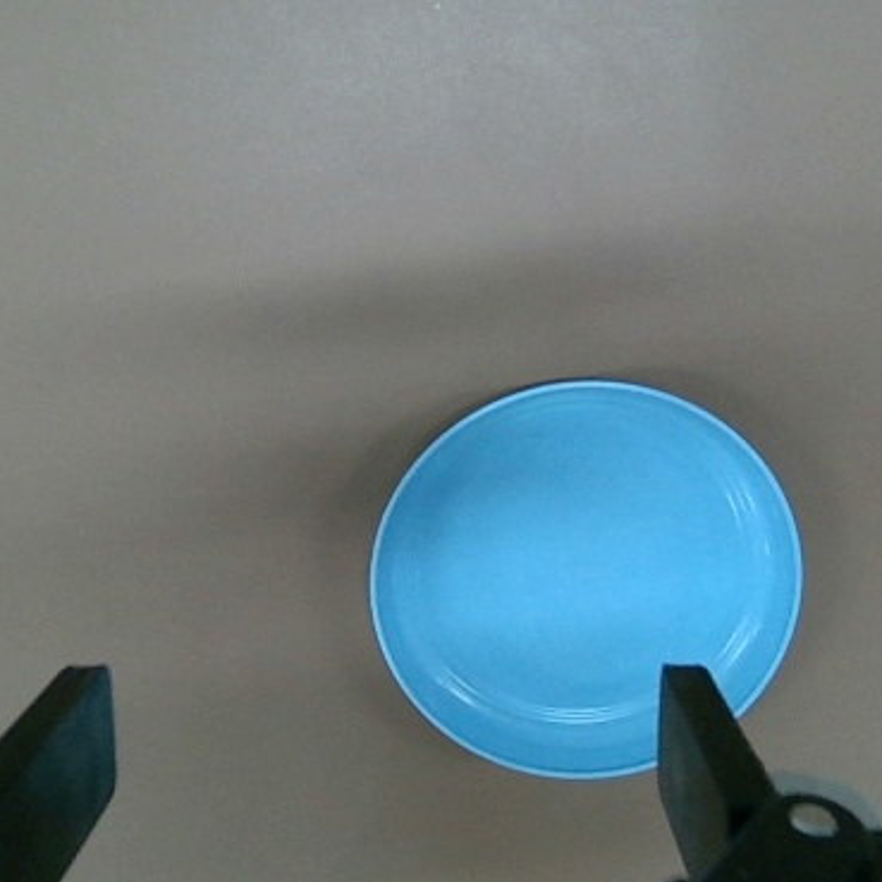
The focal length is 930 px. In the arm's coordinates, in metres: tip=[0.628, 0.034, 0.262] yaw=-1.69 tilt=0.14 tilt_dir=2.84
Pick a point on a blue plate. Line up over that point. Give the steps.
Blue plate: at (591, 534)
Spot straight below the gripper: (439, 341)
Gap right in the image ≈ 0.070 m
Gap up in the image ≈ -0.093 m
Image right, in the arm's axes = (cos(yaw), sin(yaw)) = (cos(-1.69), sin(-1.69)) = (-0.119, -0.993)
Image up, in the arm's axes = (-sin(yaw), cos(yaw)) = (0.993, -0.119)
Move = gap right × image right + gap up × image up = 0.070 × (-0.119, -0.993) + (-0.093) × (0.993, -0.119) = (-0.101, -0.058) m
Target = tip + move = (0.628, 0.034) + (-0.101, -0.058) = (0.527, -0.024) m
Distance to move = √((-0.101)² + (-0.058)²) = 0.116 m
Lined up to begin with (within 0.02 m)? 0.116 ≥ 0.02, so no
